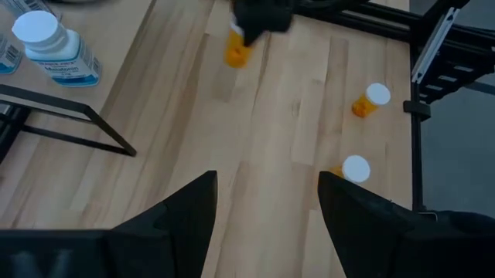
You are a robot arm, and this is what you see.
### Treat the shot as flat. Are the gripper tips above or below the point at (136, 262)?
Above

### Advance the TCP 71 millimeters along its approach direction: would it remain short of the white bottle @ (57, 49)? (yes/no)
Yes

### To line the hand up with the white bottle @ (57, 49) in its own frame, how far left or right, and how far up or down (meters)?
Left by 0.206 meters and up by 0.057 meters

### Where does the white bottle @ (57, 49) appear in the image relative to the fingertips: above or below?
Above

